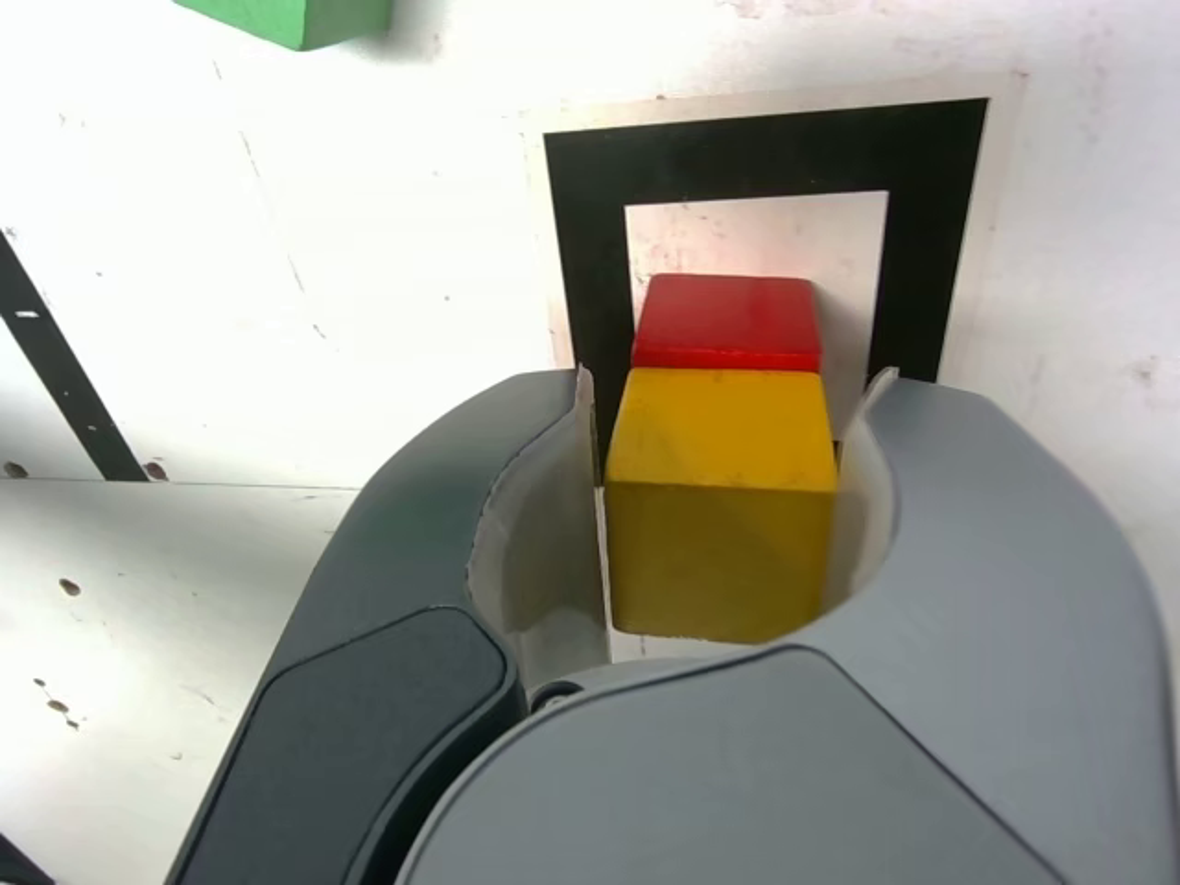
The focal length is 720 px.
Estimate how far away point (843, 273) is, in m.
0.18
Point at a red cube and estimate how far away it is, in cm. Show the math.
Position in the image: (703, 321)
Edges: (641, 320), (818, 325)
Size in the image = sqrt((818 - 641)^2 + (325 - 320)^2) = 177 px
Physical size ≈ 3.9 cm
Distance from the camera = focal length * physical size / size in the image = 720 * 3.9 / 177 = 15.9 cm
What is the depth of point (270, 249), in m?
0.20
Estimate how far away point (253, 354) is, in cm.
22.5
